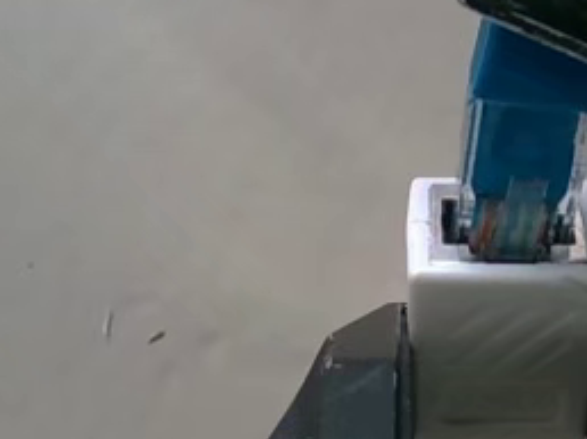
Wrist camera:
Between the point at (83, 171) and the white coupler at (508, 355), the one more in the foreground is the white coupler at (508, 355).
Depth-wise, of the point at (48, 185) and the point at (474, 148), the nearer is the point at (474, 148).
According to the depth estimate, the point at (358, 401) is 0.075m from the camera.
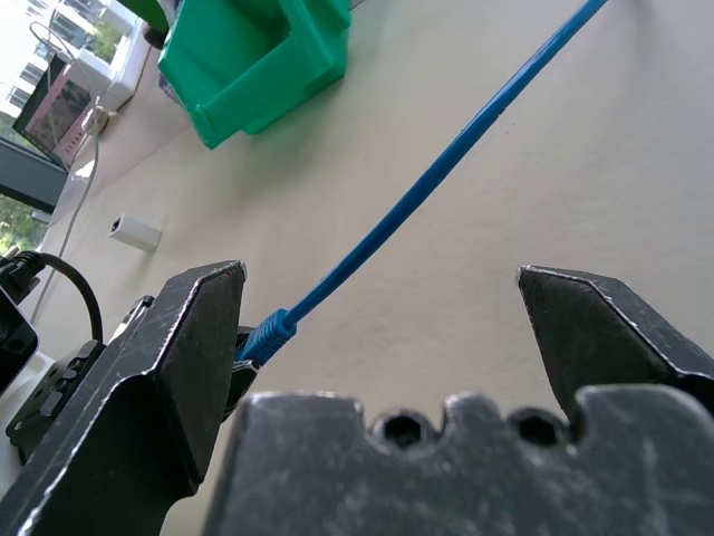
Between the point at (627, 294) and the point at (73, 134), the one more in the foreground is the point at (627, 294).
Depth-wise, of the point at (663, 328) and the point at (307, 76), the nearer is the point at (663, 328).
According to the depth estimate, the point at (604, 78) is 0.163m from the camera.
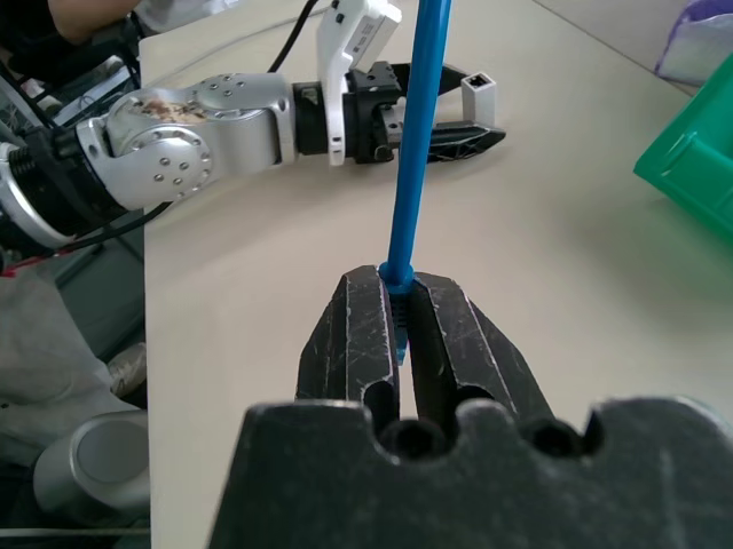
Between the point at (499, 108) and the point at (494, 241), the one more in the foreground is the point at (494, 241).
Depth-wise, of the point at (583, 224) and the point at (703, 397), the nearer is the point at (703, 397).
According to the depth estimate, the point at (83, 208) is 0.284m from the camera.
